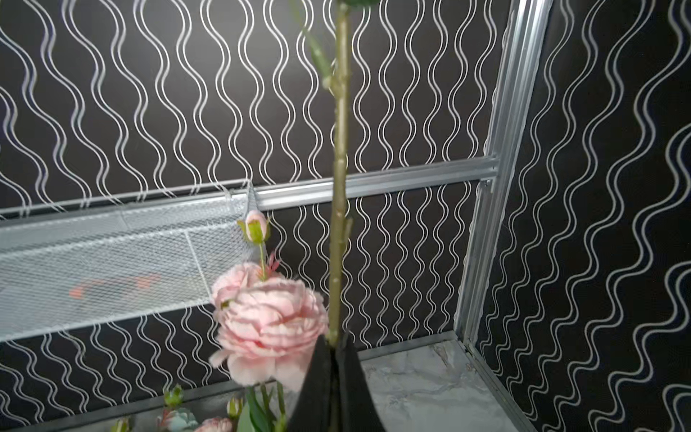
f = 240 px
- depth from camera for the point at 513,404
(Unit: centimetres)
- 49.7 centimetres
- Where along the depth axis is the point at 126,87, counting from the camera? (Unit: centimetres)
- 33.8 centimetres
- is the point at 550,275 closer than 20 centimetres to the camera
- no
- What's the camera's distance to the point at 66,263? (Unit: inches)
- 10.6 inches
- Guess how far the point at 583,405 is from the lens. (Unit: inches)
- 14.4 inches
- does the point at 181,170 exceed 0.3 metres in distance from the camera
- yes
